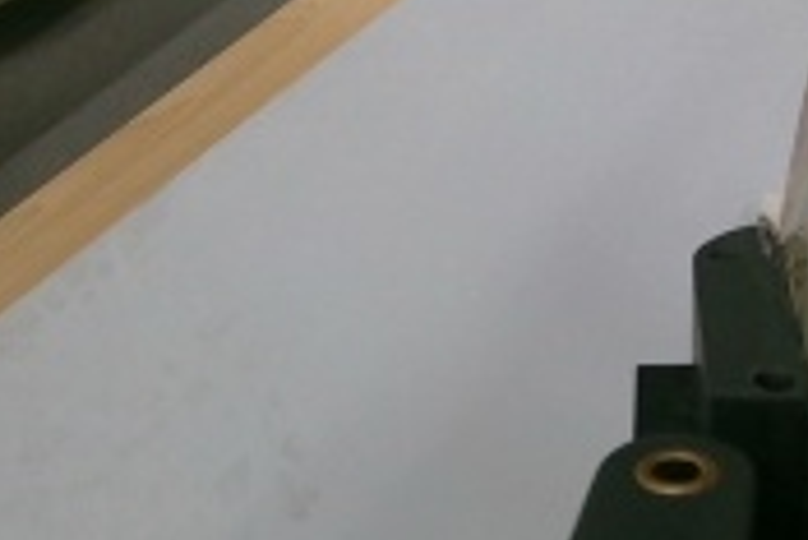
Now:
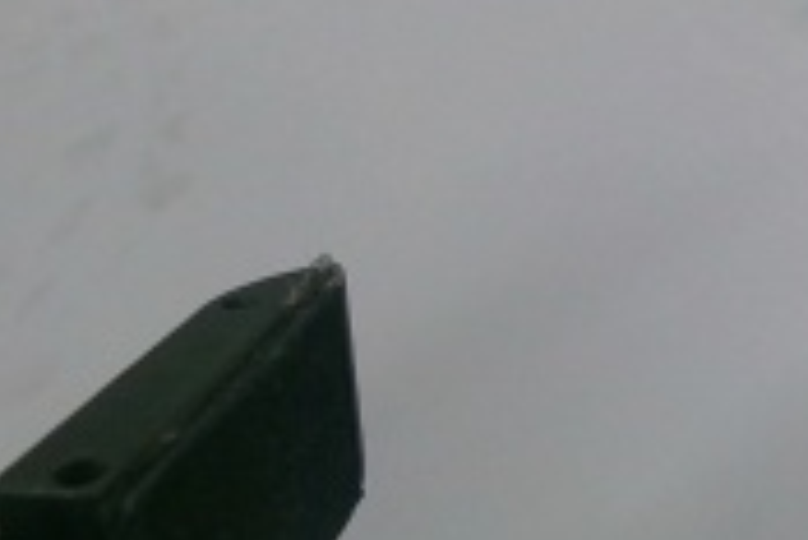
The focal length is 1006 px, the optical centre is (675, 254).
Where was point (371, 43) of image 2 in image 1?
[412, 339]
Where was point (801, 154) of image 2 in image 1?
hidden
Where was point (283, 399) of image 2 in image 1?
on the gripper
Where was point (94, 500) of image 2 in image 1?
on the gripper
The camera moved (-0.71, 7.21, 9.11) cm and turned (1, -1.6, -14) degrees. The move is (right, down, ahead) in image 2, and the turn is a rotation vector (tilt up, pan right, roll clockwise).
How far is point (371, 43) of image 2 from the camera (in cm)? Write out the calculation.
In image 1: (412, 339)
Lens distortion: small
With the camera's turn undone = (412, 339) rotated by (-1, 1.6, 14) degrees = (427, 293)
Parallax in y = 293 - 43 = 250 px
Pixels from centre = 293 - 254 = 39 px
Depth = (focal length * move down - pixels from centre * move ahead) / parallax = (1006 * 7.21 - 39 * 9.11) / 250 = (7253.26 - 355.29) / 250 = 6897.97 / 250 = 27.6 cm
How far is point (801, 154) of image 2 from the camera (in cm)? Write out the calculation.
In image 1: hidden, so can't triangulate
Estimated depth ~ 23.5 cm
